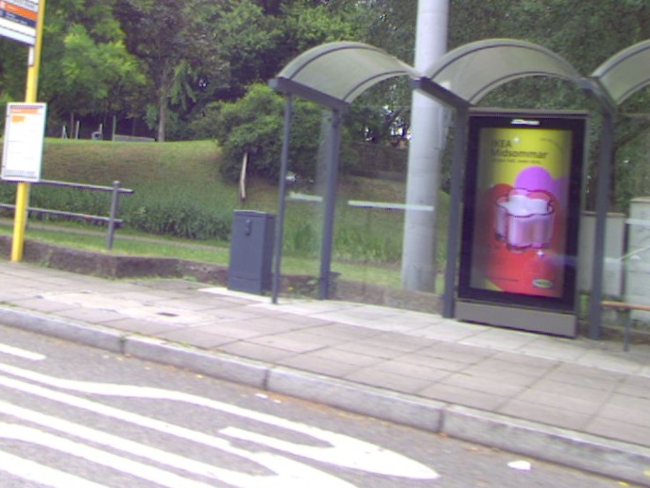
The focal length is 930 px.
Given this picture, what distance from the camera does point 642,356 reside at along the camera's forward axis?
9.39m

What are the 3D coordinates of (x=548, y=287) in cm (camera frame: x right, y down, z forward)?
(225, 41, 1002)

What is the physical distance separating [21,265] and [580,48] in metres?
12.4

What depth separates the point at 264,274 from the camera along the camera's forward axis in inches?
421

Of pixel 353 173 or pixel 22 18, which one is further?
pixel 353 173

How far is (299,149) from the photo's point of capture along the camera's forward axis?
32.3 metres

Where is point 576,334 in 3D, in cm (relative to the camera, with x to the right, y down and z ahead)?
(249, 86, 994)

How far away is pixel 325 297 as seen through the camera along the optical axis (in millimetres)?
11107

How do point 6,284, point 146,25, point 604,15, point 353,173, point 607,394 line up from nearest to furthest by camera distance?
point 607,394 < point 6,284 < point 604,15 < point 146,25 < point 353,173

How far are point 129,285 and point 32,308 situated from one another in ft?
8.41

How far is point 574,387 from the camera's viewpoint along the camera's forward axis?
284 inches

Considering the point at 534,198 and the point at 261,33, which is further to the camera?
the point at 261,33

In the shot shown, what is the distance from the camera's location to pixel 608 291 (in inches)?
411

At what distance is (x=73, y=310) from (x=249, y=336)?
148 centimetres

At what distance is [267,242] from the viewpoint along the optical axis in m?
10.7

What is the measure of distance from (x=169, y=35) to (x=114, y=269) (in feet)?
60.4

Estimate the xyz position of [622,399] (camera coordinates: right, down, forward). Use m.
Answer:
(2.04, 1.03, 6.96)

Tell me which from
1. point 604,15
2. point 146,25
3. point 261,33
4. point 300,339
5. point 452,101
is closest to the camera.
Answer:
point 300,339

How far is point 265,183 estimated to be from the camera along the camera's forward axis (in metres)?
31.9

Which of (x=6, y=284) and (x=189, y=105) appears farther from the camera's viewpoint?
(x=189, y=105)

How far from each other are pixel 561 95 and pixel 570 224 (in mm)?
9831

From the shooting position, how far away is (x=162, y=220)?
22061 mm

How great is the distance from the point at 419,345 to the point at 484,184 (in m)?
2.57
